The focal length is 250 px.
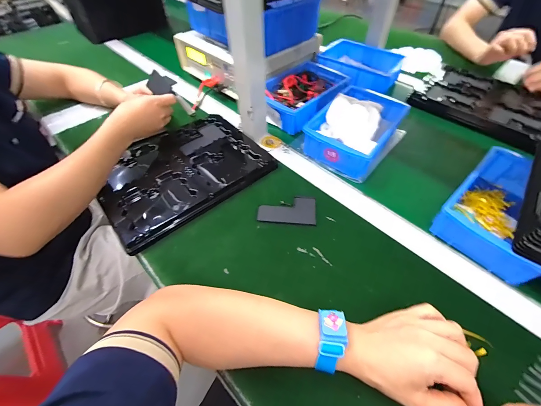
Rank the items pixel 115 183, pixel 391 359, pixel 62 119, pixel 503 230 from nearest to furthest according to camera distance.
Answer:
1. pixel 391 359
2. pixel 503 230
3. pixel 115 183
4. pixel 62 119

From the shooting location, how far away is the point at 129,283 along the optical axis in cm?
63.4

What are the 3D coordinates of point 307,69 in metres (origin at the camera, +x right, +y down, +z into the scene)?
(0.089, -0.324, 0.606)

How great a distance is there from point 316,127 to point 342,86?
0.462 ft

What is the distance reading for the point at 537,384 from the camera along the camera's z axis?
27.3 cm

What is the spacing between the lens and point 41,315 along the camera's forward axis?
56.6 centimetres

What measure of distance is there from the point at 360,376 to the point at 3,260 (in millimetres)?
645

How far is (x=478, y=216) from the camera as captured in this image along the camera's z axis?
39.4cm

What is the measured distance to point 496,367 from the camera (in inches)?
11.23

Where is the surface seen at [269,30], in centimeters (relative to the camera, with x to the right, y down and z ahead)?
(-0.1, -36.0, 52.2)

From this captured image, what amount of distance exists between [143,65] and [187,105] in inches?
13.42

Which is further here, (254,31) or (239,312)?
(254,31)

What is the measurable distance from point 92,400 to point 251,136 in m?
0.439

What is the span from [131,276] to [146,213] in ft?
0.974

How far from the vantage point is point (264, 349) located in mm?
259

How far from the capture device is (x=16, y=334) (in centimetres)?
100.5

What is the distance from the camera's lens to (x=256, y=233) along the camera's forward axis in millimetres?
396

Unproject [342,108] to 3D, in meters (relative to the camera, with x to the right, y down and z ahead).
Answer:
(0.137, -0.180, 0.478)

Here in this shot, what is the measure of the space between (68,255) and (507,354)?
2.547ft

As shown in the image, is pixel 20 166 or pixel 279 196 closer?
pixel 279 196

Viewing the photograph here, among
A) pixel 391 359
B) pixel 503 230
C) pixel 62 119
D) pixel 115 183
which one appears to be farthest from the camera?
pixel 62 119

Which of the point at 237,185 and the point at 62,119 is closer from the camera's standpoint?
the point at 237,185

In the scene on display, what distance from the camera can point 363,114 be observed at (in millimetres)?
473
